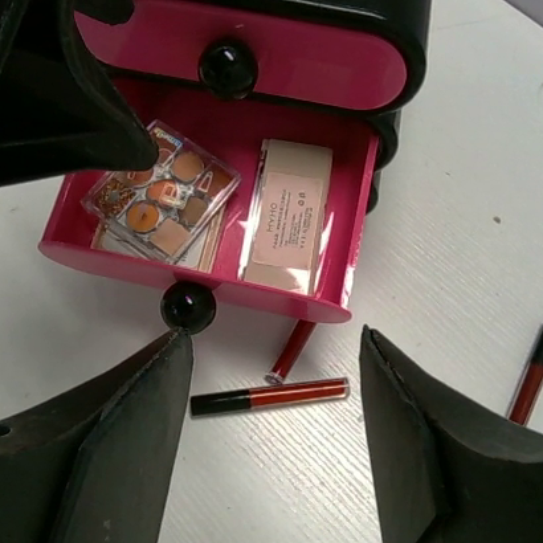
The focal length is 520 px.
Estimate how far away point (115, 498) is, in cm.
8.7
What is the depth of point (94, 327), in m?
0.356
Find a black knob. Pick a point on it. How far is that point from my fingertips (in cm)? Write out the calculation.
Where the fingertips would meet: at (275, 341), depth ≈ 14.9 cm
Black knob: at (227, 70), depth ≈ 25.5 cm
Forward = object depth - fingertip depth = 25.5 - 14.9 = 10.6 cm
Right of the fingertips ≈ -2.8 cm
Down from the fingertips ≈ -12.1 cm
Total distance = √(forward² + right² + down²) = √(10.6² + (-2.8)² + (-12.1)²) = 16.3 cm
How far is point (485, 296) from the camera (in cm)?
38.8
